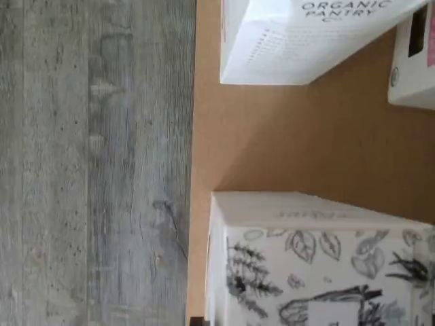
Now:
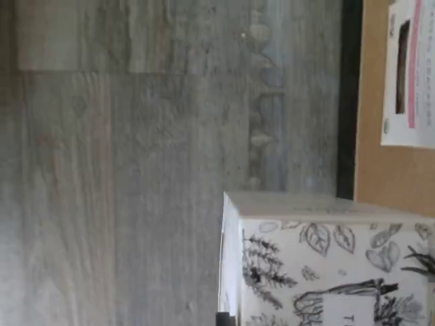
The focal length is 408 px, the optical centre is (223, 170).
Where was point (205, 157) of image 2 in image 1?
[33, 108]
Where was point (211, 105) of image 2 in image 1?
[40, 45]
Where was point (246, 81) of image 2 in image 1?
[84, 17]
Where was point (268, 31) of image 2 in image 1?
out of view
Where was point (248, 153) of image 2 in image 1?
[87, 105]
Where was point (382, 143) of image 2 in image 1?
[221, 78]
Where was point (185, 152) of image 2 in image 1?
[7, 101]
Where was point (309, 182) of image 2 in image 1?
[164, 141]
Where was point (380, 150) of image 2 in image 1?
[220, 88]
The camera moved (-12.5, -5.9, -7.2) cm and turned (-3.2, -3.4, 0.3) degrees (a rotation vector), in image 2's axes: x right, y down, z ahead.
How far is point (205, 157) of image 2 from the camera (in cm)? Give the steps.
Same point in image 1: (33, 108)
Lens distortion: small
Without the rotation = (33, 108) rotated by (3.2, 3.4, -0.3) degrees = (60, 87)
Parallax in x = 60 - 205 = -145 px
Pixels from centre = 60 - 223 = -163 px
Depth = (focal length * move right - pixels from centre * move ahead) / parallax = (408 * (-12.5) - (-163) * (-7.2)) / (-145) = (-5100 - 1173.6) / (-145) = -6273.6 / (-145) = 43.3 cm
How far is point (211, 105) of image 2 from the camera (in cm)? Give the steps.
Same point in image 1: (40, 45)
Lens distortion: small
Without the rotation = (40, 45) rotated by (3.2, 3.4, -0.3) degrees = (65, 24)
Parallax in x = 65 - 211 = -146 px
Pixels from centre = 65 - 223 = -158 px
Depth = (focal length * move right - pixels from centre * move ahead) / parallax = (408 * (-12.5) - (-158) * (-7.2)) / (-146) = (-5100 - 1137.6) / (-146) = -6237.6 / (-146) = 42.7 cm
